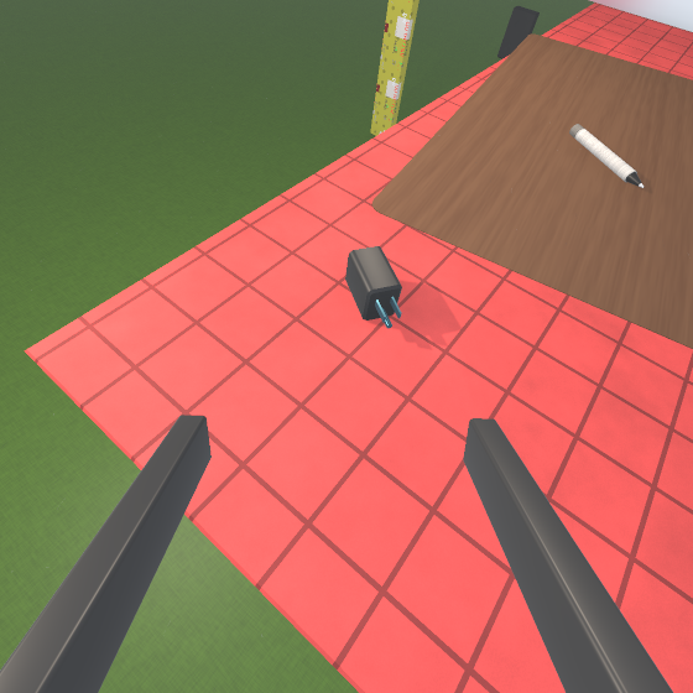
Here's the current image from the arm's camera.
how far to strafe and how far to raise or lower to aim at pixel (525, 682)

9.2 cm to the right, 16.6 cm down

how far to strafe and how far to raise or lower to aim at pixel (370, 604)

1.6 cm to the right, 14.2 cm down

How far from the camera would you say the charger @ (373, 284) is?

about 29.6 cm

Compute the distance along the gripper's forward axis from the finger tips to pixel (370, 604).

about 5.4 cm

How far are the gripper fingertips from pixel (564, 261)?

about 36.4 cm

